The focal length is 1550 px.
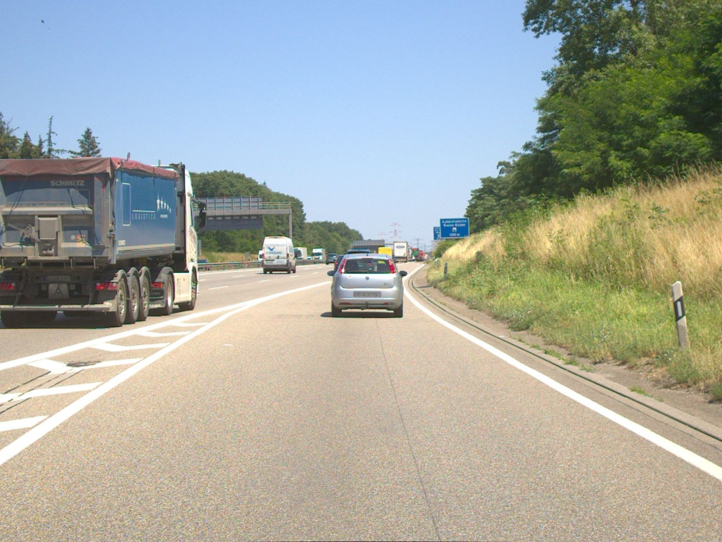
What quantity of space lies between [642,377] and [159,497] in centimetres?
923

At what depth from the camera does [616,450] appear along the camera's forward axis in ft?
37.3

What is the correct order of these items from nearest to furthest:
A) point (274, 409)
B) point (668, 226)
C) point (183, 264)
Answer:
point (274, 409)
point (668, 226)
point (183, 264)

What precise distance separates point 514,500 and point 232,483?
1.80m

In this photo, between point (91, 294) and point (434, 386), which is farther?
point (91, 294)

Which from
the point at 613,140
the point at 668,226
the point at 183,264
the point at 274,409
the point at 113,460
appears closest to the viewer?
the point at 113,460

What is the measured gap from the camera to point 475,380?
55.7 ft

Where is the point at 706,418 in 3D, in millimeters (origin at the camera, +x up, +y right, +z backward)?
(-1287, 3027, -13550)

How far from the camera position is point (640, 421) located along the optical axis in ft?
43.4

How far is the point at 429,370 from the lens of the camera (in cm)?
1837

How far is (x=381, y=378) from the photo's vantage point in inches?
684

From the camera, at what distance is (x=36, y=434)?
12184 millimetres

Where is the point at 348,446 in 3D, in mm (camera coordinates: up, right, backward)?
(-1304, -92, -11577)

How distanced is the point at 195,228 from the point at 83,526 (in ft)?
99.9

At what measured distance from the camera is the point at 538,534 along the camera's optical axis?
804 cm

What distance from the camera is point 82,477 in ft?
33.0

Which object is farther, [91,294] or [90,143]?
[90,143]

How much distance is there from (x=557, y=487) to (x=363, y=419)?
12.3 feet

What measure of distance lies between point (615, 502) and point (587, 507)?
11.4 inches

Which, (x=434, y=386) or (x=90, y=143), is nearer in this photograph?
(x=434, y=386)

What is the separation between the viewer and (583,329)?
2464 cm

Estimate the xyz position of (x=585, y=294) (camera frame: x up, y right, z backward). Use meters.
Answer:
(-0.42, 4.11, -28.26)

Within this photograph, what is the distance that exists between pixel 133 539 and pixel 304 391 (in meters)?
7.77
